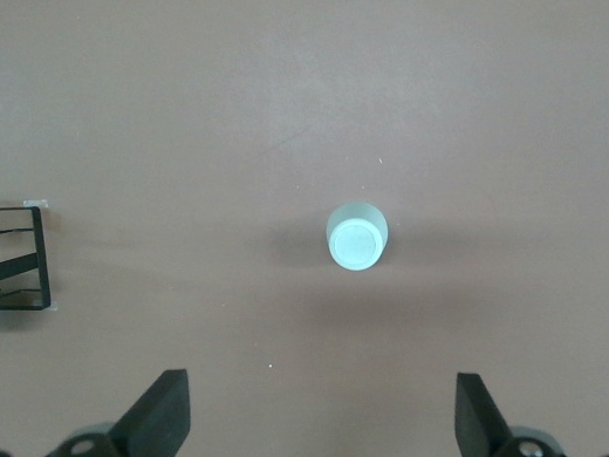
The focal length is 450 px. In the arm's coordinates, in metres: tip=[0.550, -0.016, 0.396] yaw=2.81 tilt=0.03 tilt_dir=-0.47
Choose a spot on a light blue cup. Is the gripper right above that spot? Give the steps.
Light blue cup: at (357, 225)
Where the gripper would land: (351, 241)
Error right in the image: about 0.006 m
Error up in the image: about 0.018 m
Image right, in the arm's axes = (cos(yaw), sin(yaw)) = (cos(2.81), sin(2.81)) = (-0.946, 0.326)
Image up, in the arm's axes = (-sin(yaw), cos(yaw)) = (-0.326, -0.946)
Move = error right * image right + error up * image up = 0.006 * (-0.946, 0.326) + 0.018 * (-0.326, -0.946) = (-0.012, -0.015) m
Target = tip + move = (0.550, -0.016) + (-0.012, -0.015) = (0.538, -0.031) m
Distance to move = sqrt((-0.012)^2 + (-0.015)^2) = 0.019 m
Lined up (within 0.02 m)? 0.019 < 0.02, so yes
